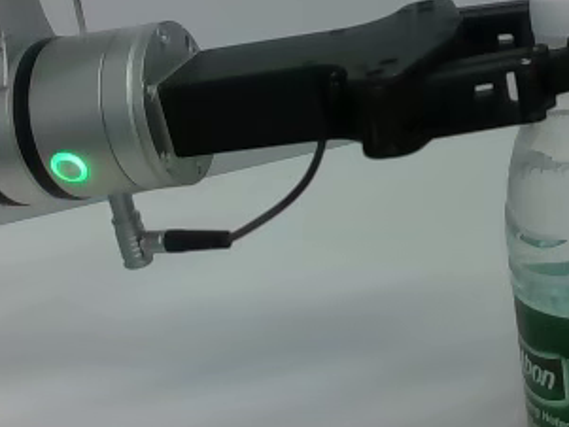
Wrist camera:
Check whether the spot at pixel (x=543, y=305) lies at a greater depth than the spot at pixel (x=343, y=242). No
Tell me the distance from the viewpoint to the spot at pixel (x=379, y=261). I'd estimate 61.3 cm.
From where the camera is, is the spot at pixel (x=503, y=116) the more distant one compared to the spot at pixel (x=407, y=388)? No
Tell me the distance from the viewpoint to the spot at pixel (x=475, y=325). I'd estimate 53.1 cm.
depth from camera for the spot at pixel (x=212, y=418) 49.0 cm or so.
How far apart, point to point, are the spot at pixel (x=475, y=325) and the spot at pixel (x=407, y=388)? It comes to 6.0 cm.
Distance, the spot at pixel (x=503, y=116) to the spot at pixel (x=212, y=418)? It's about 21.7 cm.
